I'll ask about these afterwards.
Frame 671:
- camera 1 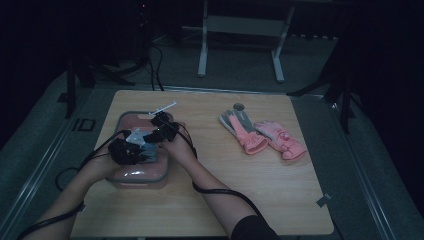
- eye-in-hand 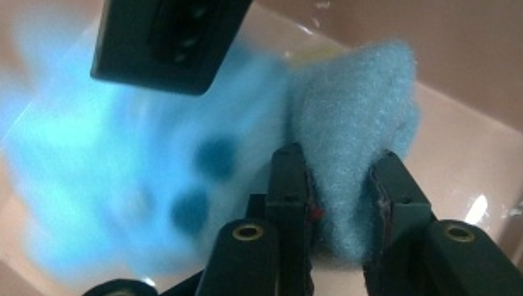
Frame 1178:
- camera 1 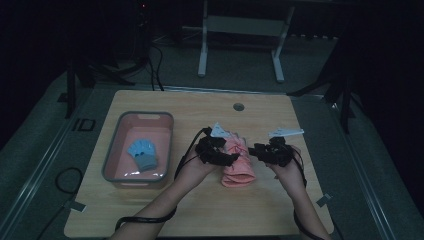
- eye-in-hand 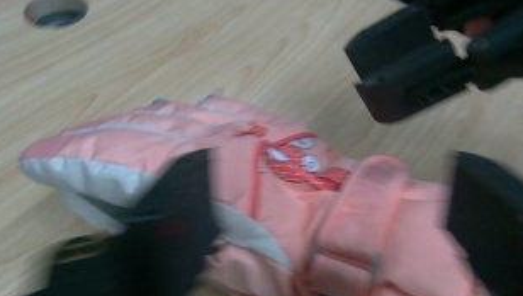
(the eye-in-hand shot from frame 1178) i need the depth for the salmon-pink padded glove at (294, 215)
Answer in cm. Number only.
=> 15.7
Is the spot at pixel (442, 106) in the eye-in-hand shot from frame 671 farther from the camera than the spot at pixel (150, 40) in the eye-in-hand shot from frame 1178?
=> no
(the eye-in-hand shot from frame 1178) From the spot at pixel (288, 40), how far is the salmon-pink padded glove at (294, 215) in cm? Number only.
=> 22.2
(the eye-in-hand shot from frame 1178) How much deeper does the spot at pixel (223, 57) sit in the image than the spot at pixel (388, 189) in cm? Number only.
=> 16.9
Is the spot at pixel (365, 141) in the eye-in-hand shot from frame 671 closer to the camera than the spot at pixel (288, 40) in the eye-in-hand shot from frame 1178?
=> yes
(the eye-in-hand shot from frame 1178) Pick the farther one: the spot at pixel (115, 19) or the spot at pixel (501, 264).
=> spot at pixel (115, 19)
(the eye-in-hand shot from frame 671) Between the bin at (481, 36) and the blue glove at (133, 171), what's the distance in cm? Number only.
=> 15.8
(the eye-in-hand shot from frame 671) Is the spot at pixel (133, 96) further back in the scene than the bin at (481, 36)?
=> yes
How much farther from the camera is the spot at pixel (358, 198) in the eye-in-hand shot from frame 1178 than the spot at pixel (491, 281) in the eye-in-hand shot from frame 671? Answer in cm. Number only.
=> 9.9
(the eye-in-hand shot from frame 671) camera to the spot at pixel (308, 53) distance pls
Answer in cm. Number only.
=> 18.2
